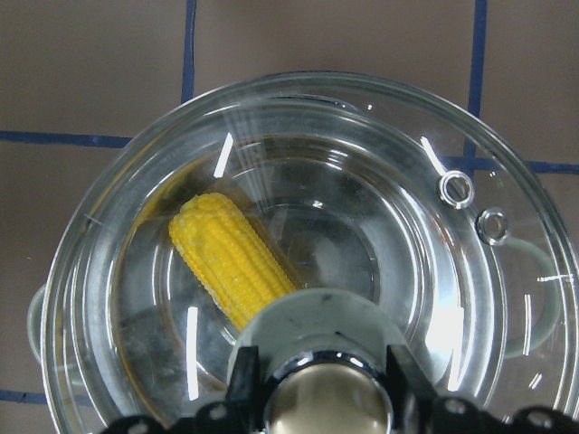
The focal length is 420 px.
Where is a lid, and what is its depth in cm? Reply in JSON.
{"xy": [471, 221], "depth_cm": 23.2}
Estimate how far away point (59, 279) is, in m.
0.205
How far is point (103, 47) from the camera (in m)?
0.358
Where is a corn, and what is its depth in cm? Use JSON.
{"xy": [215, 240], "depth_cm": 26.6}
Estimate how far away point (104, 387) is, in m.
0.221
